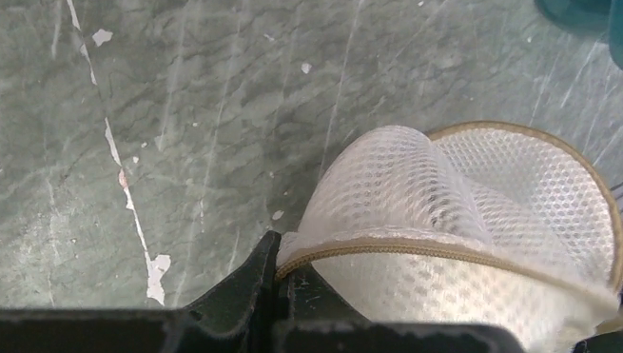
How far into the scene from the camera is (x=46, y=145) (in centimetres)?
18.8

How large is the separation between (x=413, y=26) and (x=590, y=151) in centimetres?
32.7

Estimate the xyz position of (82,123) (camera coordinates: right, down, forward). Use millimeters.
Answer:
(-110, -25, 193)

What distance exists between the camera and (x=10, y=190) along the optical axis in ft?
0.606

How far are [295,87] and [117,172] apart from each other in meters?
0.112

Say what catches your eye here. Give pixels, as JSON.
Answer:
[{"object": "laundry bag", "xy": [478, 199]}]

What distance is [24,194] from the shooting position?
188mm

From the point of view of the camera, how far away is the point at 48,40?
0.582 ft

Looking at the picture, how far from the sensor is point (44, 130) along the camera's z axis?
0.185 m

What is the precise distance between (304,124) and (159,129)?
8.9cm

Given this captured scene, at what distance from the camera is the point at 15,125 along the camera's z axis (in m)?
0.179

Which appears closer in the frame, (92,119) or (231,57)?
(92,119)

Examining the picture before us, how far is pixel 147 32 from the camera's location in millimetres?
198

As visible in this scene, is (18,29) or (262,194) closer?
(18,29)

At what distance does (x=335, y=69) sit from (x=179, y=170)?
4.50 inches

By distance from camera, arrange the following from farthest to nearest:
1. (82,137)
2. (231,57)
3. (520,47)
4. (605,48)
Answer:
1. (605,48)
2. (520,47)
3. (231,57)
4. (82,137)

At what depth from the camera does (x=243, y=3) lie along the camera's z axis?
21.9 cm

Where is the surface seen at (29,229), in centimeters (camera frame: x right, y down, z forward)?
(-13.7, 2.6, 19.3)
